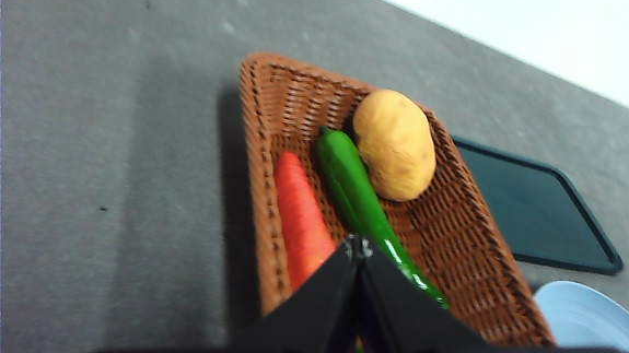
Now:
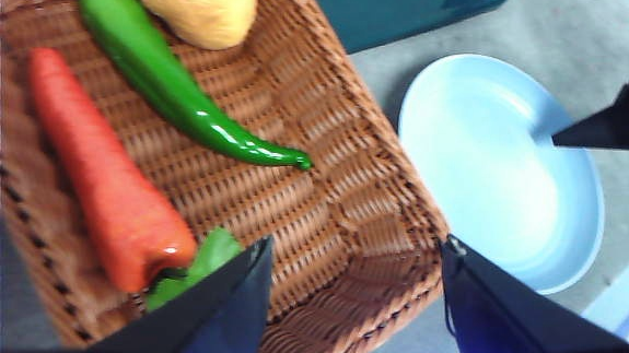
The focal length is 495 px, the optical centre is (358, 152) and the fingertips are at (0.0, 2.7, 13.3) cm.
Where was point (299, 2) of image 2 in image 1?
[465, 183]
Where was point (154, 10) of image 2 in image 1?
[365, 158]
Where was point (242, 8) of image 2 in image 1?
[425, 172]
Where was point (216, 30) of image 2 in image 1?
[403, 180]
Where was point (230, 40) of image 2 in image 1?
[409, 192]
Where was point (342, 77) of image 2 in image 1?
[493, 239]
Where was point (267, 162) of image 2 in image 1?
[416, 286]
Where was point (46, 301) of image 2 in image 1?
[267, 269]
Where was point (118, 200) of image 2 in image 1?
[316, 242]
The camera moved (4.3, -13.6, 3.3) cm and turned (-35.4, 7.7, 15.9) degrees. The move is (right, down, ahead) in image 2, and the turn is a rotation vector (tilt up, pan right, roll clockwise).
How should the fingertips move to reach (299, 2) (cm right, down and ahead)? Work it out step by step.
Same point in image 1: (465, 183)
Lens distortion: small
Without the rotation = (465, 183) rotated by (35.4, -7.7, -15.9) degrees = (366, -177)
Disparity in y = -177 - 2 = -179 px
Pixels from centre = -177 - 152 = -329 px
Depth = (focal length · move down - pixels from centre · move ahead) / disparity = (495 · (-13.6) - (-329) · 3.3) / (-179) = (-6732 - (-1085.7)) / (-179) = -5646.3 / (-179) = 31.5 cm
Right of the camera = (x - centre x) · depth / focal length = (299 - 358) · 31.5 / 495 = -3.8 cm
Down from the camera = (y - centre y) · depth / focal length = (2 - 152) · 31.5 / 495 = -9.5 cm
Offset = (right, down, depth) - fingertips = (-3.8, -9.5, 31.5) - (0.0, 2.7, 13.3) = (-3.8, -12.2, 18.2) cm
Between the fingers? no
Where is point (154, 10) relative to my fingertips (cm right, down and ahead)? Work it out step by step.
Same point in image 1: (365, 158)
Lens distortion: small
Without the rotation = (365, 158) rotated by (35.4, -7.7, -15.9) degrees = (243, -180)
Disparity in y = -180 - 10 = -190 px
Pixels from centre = -180 - 152 = -332 px
Depth = (focal length · move down - pixels from centre · move ahead) / disparity = (495 · (-13.6) - (-332) · 3.3) / (-190) = (-6732 - (-1095.6)) / (-190) = -5636.4 / (-190) = 29.7 cm
Right of the camera = (x - centre x) · depth / focal length = (154 - 358) · 29.7 / 495 = -12.2 cm
Down from the camera = (y - centre y) · depth / focal length = (10 - 152) · 29.7 / 495 = -8.5 cm
Offset = (right, down, depth) - fingertips = (-12.2, -8.5, 29.7) - (0.0, 2.7, 13.3) = (-12.2, -11.2, 16.4) cm
Between the fingers? no
